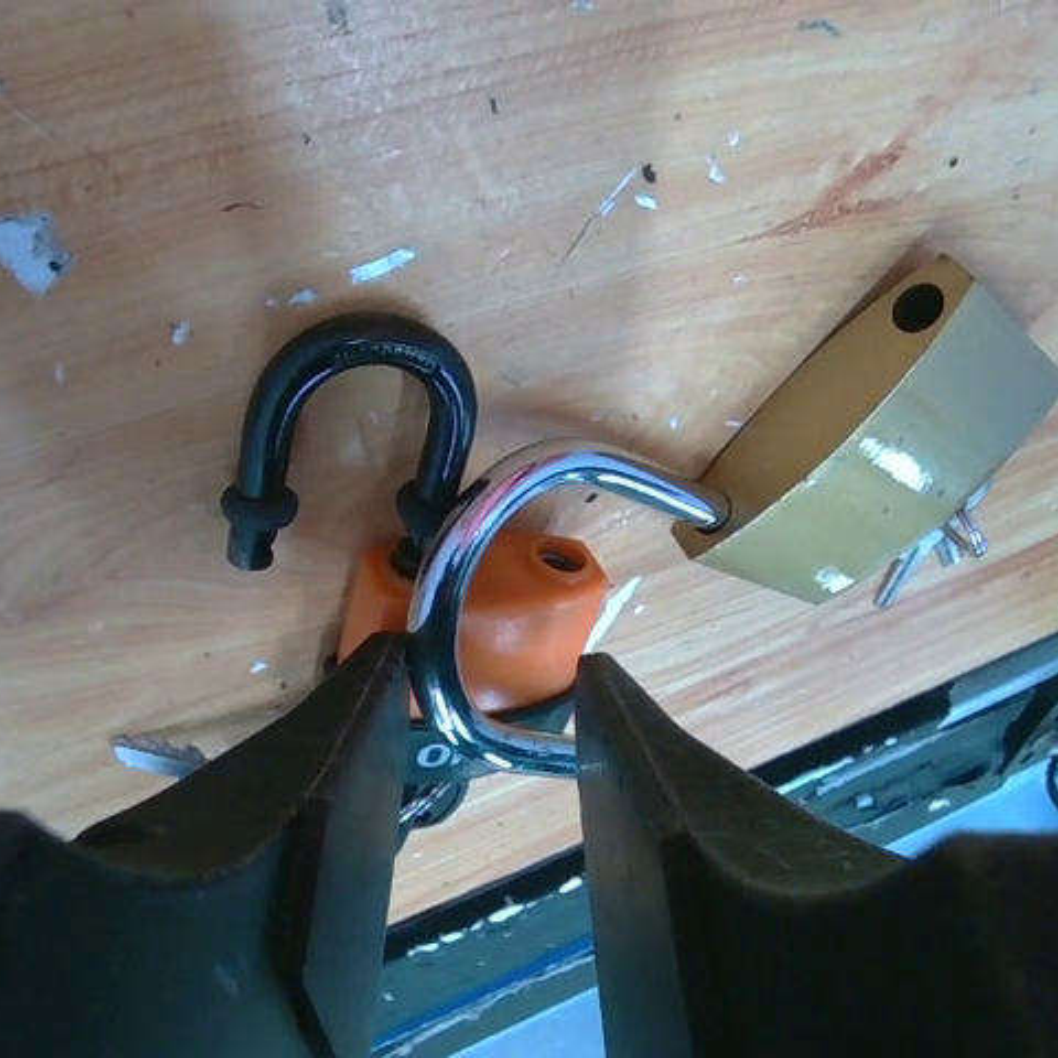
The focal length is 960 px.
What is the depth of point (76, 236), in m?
0.103
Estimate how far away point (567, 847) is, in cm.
28.7
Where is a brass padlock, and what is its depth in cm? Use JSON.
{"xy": [920, 395], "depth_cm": 16.0}
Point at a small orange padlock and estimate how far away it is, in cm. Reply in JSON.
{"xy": [536, 589], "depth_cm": 15.4}
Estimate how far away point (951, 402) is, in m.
0.164
